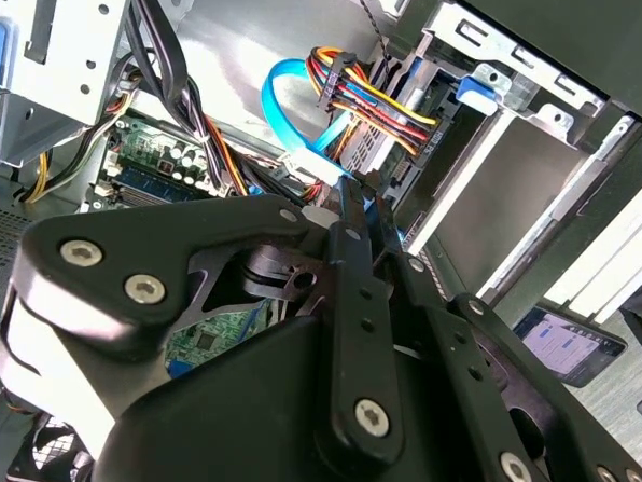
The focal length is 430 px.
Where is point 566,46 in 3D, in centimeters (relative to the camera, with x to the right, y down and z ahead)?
(9.0, -7.1, 15.3)

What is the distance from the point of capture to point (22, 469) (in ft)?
0.984

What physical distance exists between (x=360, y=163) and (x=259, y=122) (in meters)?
0.140

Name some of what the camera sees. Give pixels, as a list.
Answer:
- blue data cable (271, 102)

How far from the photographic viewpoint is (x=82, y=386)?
0.212ft

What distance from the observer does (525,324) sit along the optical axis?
1.449 ft

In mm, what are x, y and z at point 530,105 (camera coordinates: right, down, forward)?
(90, -58, 180)

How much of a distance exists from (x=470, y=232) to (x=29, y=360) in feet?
0.857

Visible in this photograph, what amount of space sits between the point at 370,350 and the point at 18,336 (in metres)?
0.061

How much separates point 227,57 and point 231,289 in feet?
0.831

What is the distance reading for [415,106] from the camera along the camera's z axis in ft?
0.612

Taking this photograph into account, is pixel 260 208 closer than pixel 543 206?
Yes

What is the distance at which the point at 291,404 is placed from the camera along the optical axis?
2.73 inches

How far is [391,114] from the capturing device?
0.180m

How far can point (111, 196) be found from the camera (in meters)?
0.328

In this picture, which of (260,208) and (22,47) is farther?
(22,47)

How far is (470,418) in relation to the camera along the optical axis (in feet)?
0.235
